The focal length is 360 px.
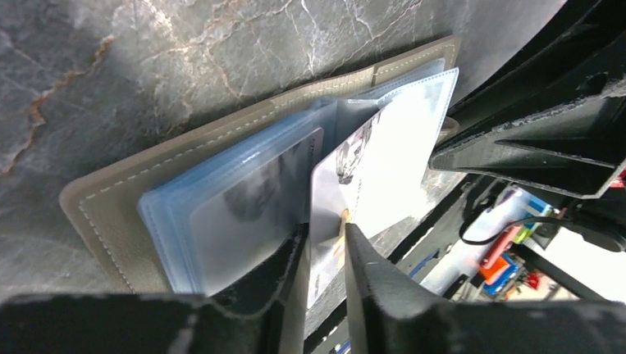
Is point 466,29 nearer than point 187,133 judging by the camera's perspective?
No

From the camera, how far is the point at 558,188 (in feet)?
0.554

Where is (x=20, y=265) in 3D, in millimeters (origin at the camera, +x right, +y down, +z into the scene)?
(-70, 21, 87)

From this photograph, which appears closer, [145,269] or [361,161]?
[145,269]

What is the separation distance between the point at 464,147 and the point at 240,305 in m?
0.140

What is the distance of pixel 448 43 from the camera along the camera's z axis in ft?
0.519

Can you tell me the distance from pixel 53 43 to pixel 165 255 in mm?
58

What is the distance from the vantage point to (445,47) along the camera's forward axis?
0.158 metres

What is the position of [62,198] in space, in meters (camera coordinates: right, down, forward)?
(-0.057, 0.005, 0.083)

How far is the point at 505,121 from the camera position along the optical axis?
0.503 ft

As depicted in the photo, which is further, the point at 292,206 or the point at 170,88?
the point at 292,206

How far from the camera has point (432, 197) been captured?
27.3cm

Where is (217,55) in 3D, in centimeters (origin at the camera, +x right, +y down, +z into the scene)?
(-2.4, -3.1, 9.1)

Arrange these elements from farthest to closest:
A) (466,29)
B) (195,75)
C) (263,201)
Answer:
(466,29)
(263,201)
(195,75)

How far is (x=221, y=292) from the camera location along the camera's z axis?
0.078 m

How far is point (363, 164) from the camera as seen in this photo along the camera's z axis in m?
0.140

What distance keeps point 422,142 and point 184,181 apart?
11.4 cm

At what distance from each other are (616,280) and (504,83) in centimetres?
448.1

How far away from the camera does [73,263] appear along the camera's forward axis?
0.097m

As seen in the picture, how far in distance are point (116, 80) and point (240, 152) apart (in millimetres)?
37

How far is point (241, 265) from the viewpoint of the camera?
0.413ft

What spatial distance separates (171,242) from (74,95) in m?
0.044

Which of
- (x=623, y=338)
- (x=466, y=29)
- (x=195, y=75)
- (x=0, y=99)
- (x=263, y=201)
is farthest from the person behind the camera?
(x=466, y=29)
